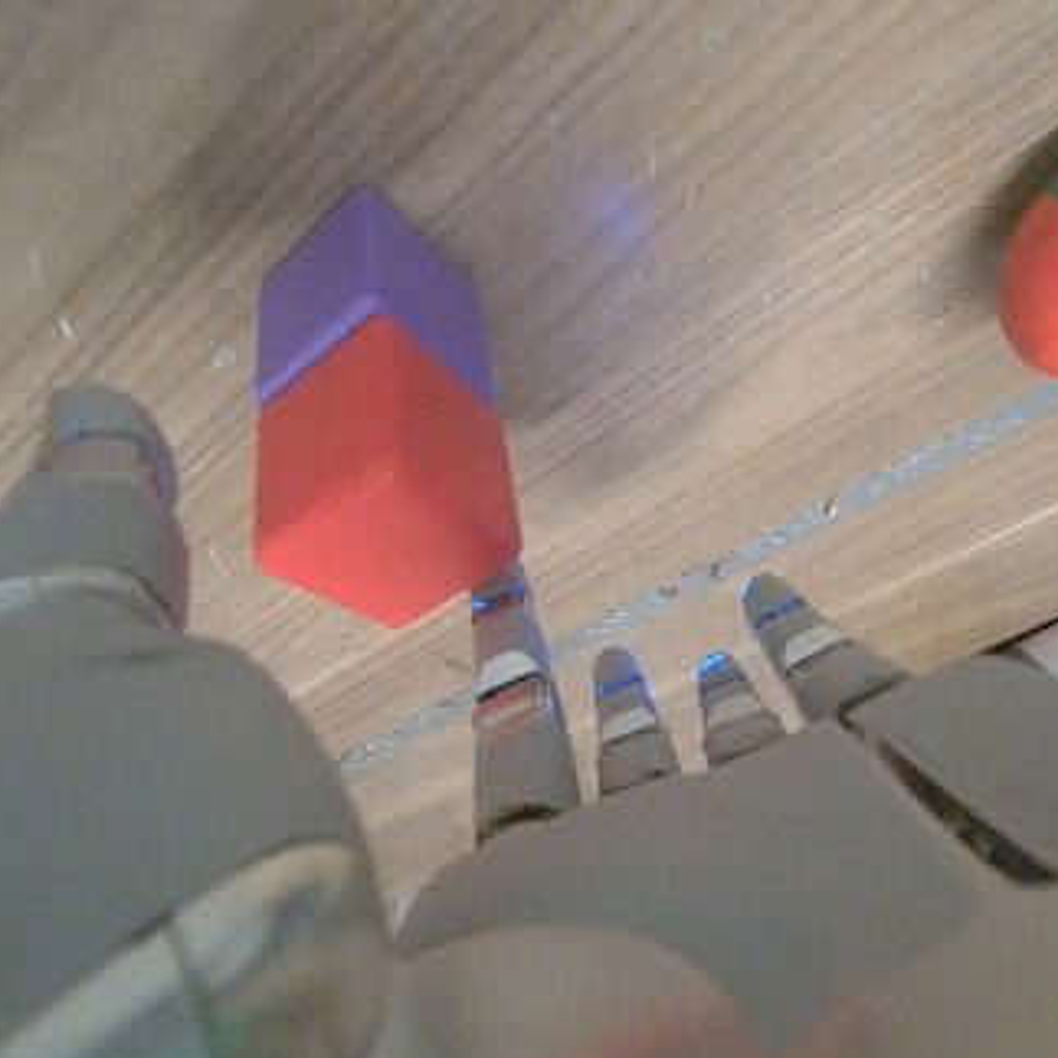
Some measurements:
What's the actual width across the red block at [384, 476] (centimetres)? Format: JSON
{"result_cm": 5.6}

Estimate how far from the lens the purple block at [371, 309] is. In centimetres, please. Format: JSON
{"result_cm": 15.4}

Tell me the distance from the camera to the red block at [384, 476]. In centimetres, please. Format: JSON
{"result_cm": 13.6}

